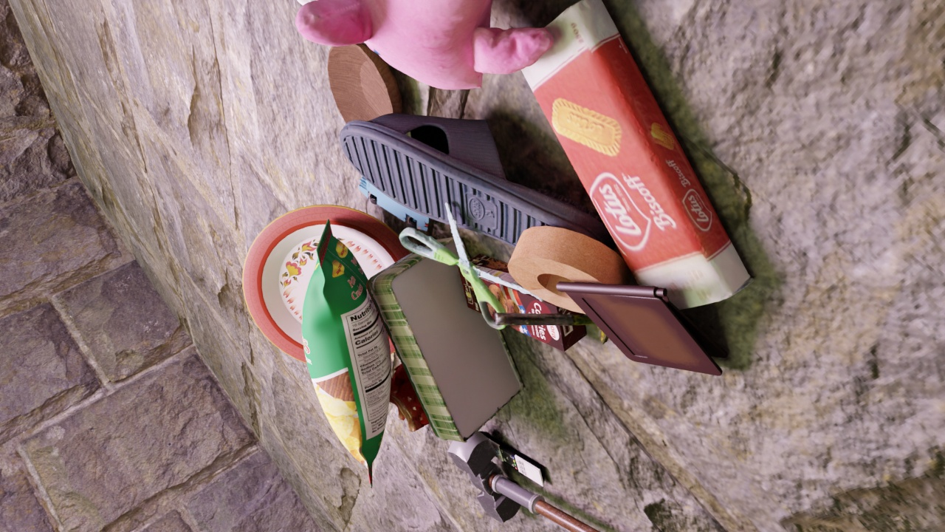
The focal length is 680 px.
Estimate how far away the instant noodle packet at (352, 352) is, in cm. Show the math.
Edges: (326, 222), (370, 481)
Actual size ≈ 29.3 cm
Size in pixels = √((370 − 326)² + (481 − 222)²) = 263 px
Distance = focal length × actual size ÷ size in pixels = 680 × 29.3 ÷ 263 = 75.8 cm
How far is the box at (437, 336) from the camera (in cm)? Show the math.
Edges: (407, 255), (486, 422)
Actual size ≈ 20.2 cm
Size in pixels = √((486 − 407)² + (422 − 255)²) = 185 px
Distance = focal length × actual size ÷ size in pixels = 680 × 20.2 ÷ 185 = 74.2 cm
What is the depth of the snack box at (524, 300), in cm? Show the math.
Edges: (462, 279), (581, 339)
Actual size ≈ 13.3 cm
Size in pixels = √((581 − 462)² + (339 − 279)²) = 133 px
Distance = focal length × actual size ÷ size in pixels = 680 × 13.3 ÷ 133 = 68.0 cm
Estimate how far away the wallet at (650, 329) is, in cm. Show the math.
Edges: (558, 284), (722, 373)
Actual size ≈ 14.0 cm
Size in pixels = √((722 − 558)² + (373 − 284)²) = 187 px
Distance = focal length × actual size ÷ size in pixels = 680 × 14.0 ÷ 187 = 50.9 cm
